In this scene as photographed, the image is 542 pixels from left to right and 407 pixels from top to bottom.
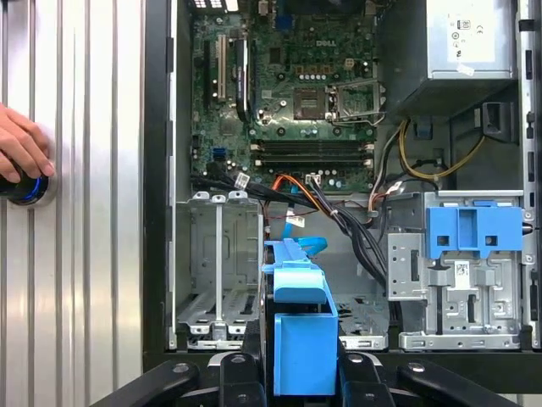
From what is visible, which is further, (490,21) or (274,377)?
(490,21)

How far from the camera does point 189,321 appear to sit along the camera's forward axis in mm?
312

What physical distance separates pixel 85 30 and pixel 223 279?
40.7cm

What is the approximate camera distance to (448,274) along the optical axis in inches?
11.81

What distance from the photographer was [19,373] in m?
0.463

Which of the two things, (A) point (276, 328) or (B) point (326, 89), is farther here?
(B) point (326, 89)

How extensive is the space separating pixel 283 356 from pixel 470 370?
0.262 meters

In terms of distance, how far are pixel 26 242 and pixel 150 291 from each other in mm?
300

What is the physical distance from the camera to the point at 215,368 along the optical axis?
0.113m

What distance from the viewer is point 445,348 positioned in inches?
11.49

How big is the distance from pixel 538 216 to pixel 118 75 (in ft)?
1.730

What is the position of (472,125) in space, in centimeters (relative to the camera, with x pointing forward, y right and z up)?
(39.4, 24.2, 9.7)

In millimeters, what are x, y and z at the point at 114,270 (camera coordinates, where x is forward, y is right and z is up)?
(468, -216, -88)

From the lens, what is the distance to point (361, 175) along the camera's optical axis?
44.9cm

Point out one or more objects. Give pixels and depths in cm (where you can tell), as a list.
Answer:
- empty metal drive cage [216, 264]
- blue latch plate [470, 233]: 29.7 cm

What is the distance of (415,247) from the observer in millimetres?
300

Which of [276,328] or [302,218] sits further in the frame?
[302,218]

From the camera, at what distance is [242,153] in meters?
0.449
